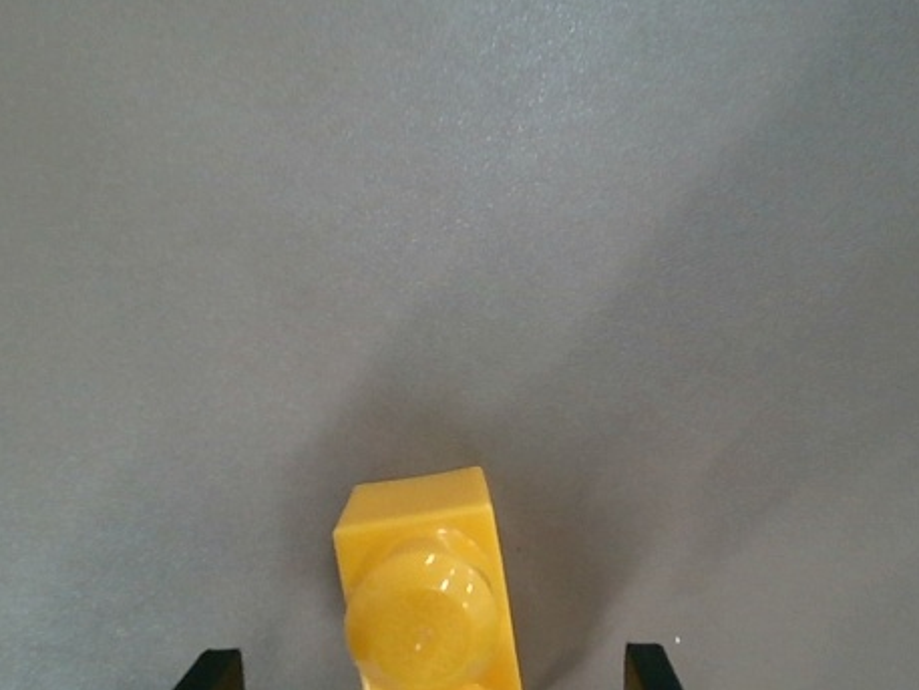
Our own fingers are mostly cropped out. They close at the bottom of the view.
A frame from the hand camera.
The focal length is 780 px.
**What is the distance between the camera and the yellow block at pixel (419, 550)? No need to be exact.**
Looks like 14 cm.

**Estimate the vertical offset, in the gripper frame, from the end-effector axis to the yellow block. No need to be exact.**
3 cm up relative to the gripper axis.

